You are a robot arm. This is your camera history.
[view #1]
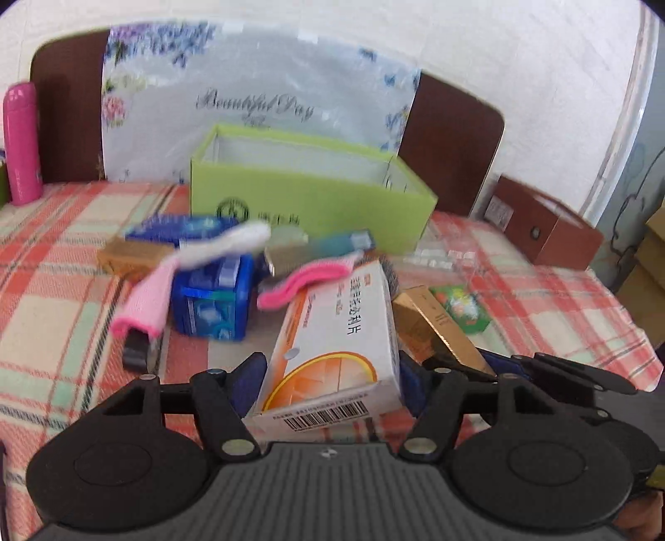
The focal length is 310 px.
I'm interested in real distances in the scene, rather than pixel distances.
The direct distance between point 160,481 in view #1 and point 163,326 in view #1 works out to 15.6 cm.
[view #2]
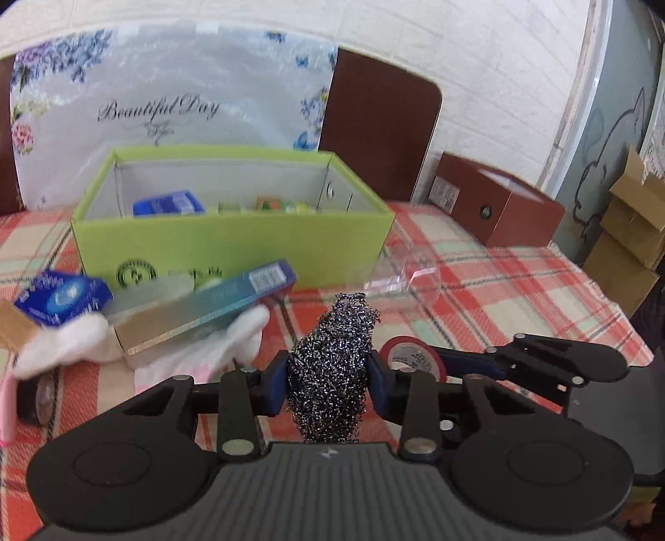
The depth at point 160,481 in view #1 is 4.5 cm.
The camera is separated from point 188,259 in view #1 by 19.9 cm.
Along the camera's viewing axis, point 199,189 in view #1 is 28.5 cm out.
